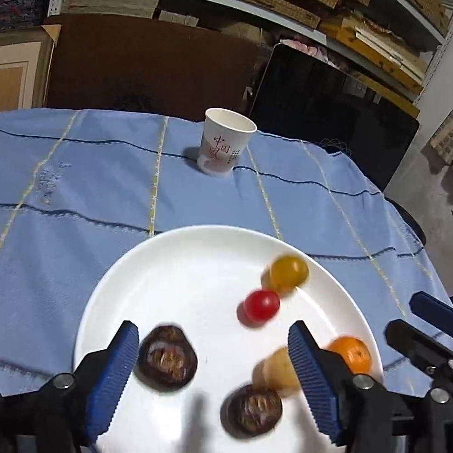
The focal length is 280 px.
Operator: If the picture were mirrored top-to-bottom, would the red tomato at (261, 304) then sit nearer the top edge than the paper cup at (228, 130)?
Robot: Yes.
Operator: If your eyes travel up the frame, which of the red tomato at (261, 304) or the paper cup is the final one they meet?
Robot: The paper cup.
